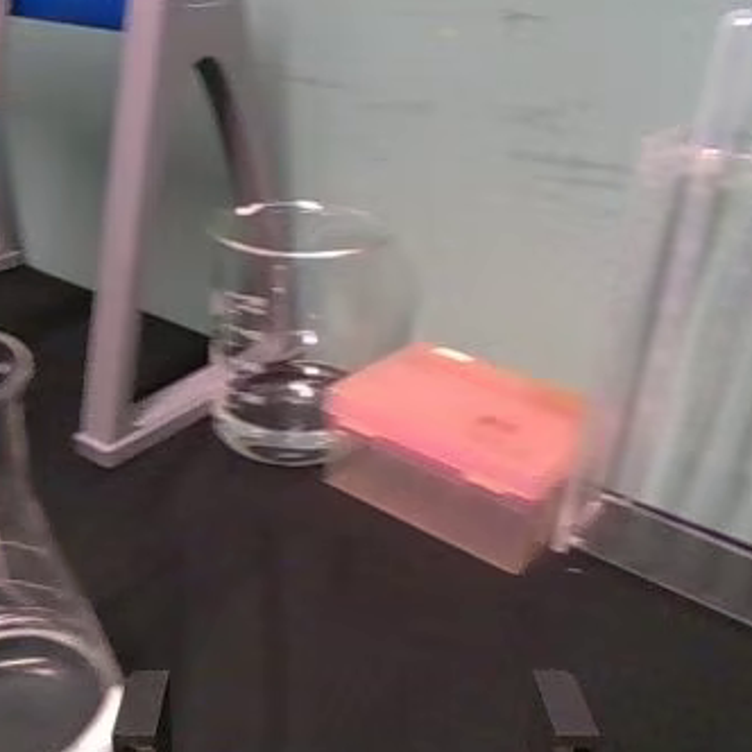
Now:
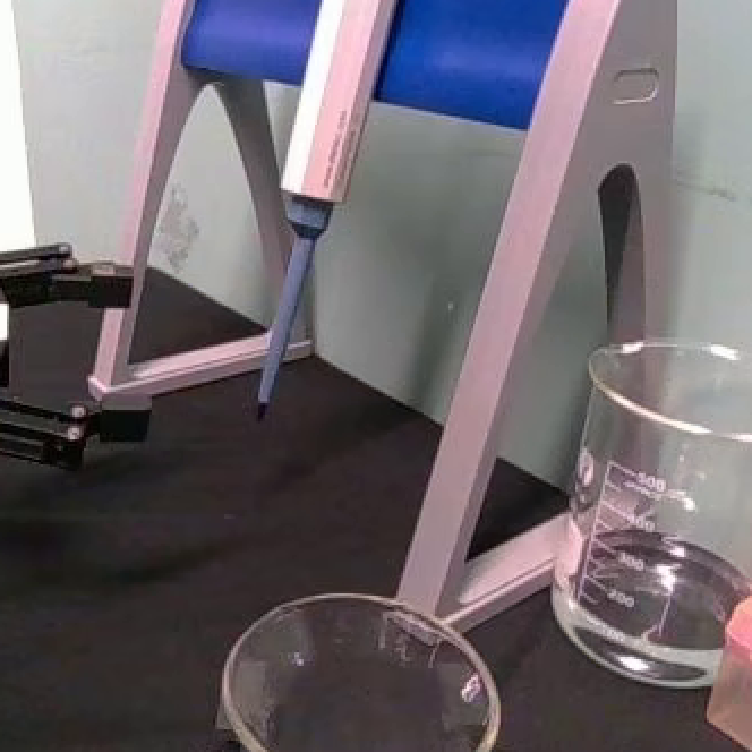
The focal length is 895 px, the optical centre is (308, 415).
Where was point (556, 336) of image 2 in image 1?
[211, 216]
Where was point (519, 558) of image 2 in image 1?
[185, 393]
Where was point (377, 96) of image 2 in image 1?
[13, 11]
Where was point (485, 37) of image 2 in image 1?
out of view
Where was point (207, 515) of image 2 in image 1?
out of view
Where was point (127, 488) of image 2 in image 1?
out of view
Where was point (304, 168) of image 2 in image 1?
out of view
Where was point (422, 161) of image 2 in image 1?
[86, 76]
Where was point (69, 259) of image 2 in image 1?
out of view
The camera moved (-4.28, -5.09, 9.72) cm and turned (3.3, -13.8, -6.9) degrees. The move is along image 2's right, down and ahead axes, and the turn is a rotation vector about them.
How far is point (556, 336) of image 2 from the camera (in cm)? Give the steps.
Match in image 1: (211, 216)
Lens distortion: small
With the camera's turn undone = (211, 216) rotated by (-3.3, 13.8, 6.9) degrees = (449, 271)
Disparity in x = 449 - 556 = -107 px
Pixels from centre = 449 - 308 = 141 px
Depth = (focal length * move right - pixels from centre * move ahead) / disparity = (895 * (-4.28) - 141 * 9.72) / (-107) = (-3830.6 - 1370.52) / (-107) = -5201.12 / (-107) = 48.6 cm
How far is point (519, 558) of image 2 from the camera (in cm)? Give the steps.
Match in image 1: (185, 393)
Lens distortion: small
With the camera's turn undone = (185, 393) rotated by (-3.3, 13.8, 6.9) degrees = (402, 443)
Disparity in x = 402 - 519 = -117 px
Pixels from centre = 402 - 308 = 94 px
Depth = (focal length * move right - pixels from centre * move ahead) / disparity = (895 * (-4.28) - 94 * 9.72) / (-117) = (-3830.6 - 913.68) / (-117) = -4744.28 / (-117) = 40.5 cm
